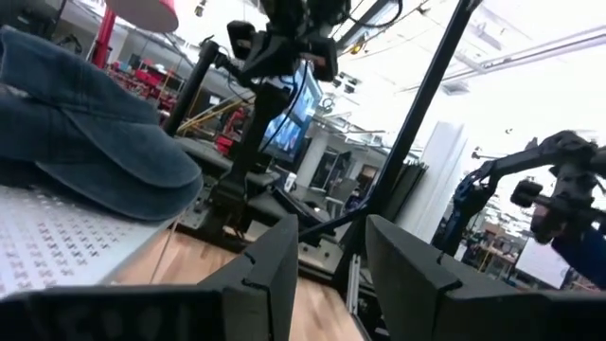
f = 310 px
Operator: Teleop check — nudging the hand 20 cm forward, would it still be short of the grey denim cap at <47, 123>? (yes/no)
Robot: no
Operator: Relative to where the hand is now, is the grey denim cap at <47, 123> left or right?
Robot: I'm going with left.
